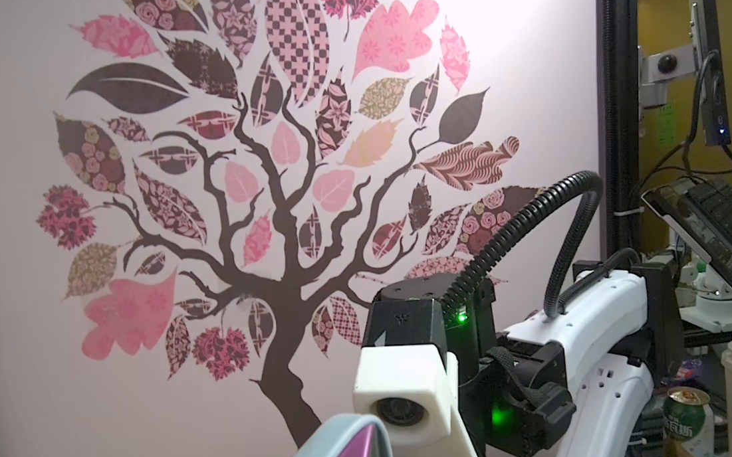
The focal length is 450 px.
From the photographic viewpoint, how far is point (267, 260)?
0.677m

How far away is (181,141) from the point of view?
0.664 m

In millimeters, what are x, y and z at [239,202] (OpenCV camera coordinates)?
(-186, -33, 670)

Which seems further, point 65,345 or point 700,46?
point 65,345

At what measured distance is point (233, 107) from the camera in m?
0.661

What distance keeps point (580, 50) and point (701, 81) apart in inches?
8.71

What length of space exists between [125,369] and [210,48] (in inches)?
18.36

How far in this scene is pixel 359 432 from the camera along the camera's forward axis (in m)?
0.093

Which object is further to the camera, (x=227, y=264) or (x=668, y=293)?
(x=227, y=264)

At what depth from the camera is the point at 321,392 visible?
0.693 meters

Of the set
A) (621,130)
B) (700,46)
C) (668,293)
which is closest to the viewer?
(668,293)

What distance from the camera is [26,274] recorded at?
675 mm

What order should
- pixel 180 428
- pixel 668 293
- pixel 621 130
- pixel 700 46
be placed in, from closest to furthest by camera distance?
pixel 668 293, pixel 700 46, pixel 621 130, pixel 180 428

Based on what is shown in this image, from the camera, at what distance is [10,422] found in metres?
0.690

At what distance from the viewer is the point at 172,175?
667 mm

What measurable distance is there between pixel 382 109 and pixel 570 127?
28.2cm

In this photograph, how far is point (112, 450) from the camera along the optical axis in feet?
2.278

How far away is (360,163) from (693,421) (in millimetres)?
612

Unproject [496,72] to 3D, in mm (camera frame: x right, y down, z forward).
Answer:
(191, -210, 662)

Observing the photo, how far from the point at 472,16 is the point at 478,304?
0.507 m

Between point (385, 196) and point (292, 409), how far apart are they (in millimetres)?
347

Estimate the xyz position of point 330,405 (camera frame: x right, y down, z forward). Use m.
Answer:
(-0.055, 0.266, 0.694)
